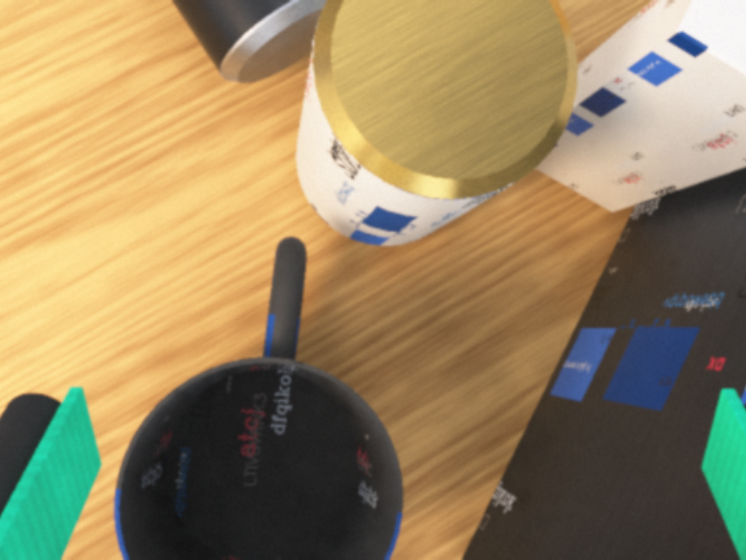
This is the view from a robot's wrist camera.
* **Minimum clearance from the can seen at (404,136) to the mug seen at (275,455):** 15 millimeters
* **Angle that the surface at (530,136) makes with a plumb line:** 89°
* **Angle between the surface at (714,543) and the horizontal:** 90°
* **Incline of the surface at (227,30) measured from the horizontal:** 46°
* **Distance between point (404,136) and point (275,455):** 151 millimeters
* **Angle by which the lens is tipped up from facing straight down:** 8°
